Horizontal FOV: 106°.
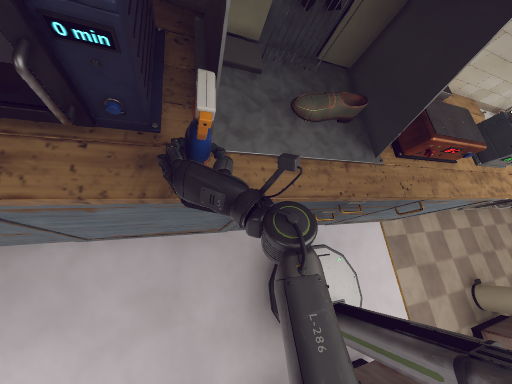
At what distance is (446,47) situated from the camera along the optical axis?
53.3 centimetres

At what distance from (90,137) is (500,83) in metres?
2.06

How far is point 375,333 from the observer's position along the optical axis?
0.77m

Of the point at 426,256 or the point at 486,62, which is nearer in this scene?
the point at 486,62

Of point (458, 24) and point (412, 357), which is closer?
point (458, 24)

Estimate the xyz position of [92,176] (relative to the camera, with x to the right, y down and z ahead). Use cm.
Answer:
(-34.4, -3.3, 40.9)

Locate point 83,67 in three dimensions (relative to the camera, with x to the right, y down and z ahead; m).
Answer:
(-0.273, -0.197, 0.308)

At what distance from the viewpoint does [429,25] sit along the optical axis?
0.57 m

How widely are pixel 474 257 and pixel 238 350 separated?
282.0cm

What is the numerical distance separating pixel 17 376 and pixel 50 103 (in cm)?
132.5

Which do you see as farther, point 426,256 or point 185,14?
point 426,256

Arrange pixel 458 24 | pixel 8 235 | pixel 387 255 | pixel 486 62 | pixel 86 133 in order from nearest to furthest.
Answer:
1. pixel 86 133
2. pixel 458 24
3. pixel 8 235
4. pixel 486 62
5. pixel 387 255

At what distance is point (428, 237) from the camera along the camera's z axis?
206.7 centimetres

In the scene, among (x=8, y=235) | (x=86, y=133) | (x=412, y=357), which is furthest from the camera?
(x=8, y=235)

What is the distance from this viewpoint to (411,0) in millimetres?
616

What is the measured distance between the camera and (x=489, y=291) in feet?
6.28

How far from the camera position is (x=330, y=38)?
0.65 meters

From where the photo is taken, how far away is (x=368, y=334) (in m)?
0.79

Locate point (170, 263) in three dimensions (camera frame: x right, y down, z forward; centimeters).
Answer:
(-52.3, 43.7, 118.9)

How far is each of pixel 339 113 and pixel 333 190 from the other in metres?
0.28

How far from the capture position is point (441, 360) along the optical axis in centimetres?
56.8

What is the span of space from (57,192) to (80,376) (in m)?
1.11

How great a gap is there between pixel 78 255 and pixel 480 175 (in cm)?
215.4
